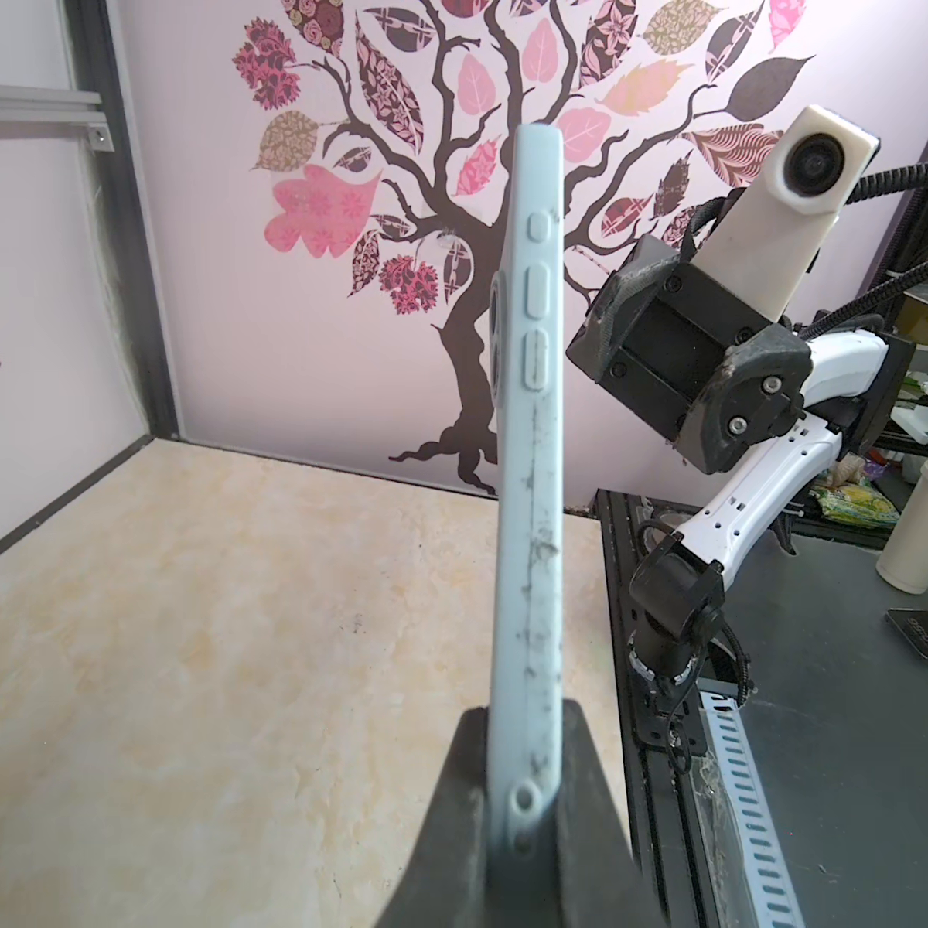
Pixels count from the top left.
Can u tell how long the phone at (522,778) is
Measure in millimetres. 107 millimetres
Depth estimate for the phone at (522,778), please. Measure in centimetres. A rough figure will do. 7 centimetres
